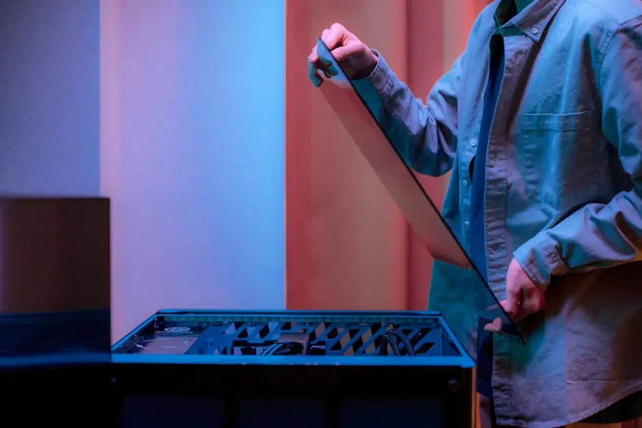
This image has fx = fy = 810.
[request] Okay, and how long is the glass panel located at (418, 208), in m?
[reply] 0.501 meters
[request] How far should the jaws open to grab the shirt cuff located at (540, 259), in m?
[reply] 0.066 meters
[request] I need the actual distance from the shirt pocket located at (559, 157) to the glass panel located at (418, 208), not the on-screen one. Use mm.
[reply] 242 millimeters
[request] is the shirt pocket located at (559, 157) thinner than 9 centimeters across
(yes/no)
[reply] No
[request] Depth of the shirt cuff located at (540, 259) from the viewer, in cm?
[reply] 111.4 centimeters
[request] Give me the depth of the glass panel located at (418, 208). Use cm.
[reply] 105.3 centimeters
